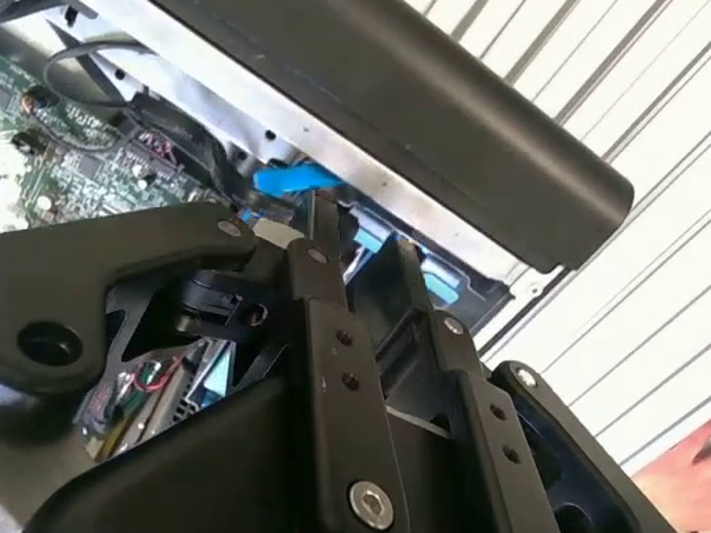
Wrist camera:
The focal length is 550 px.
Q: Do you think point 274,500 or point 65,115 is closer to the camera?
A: Point 274,500.
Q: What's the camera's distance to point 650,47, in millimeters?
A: 294 millimetres.
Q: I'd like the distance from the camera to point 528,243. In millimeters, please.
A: 173 millimetres.
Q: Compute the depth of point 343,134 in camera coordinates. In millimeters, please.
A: 159 millimetres.
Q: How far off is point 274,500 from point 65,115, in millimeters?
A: 309 millimetres.
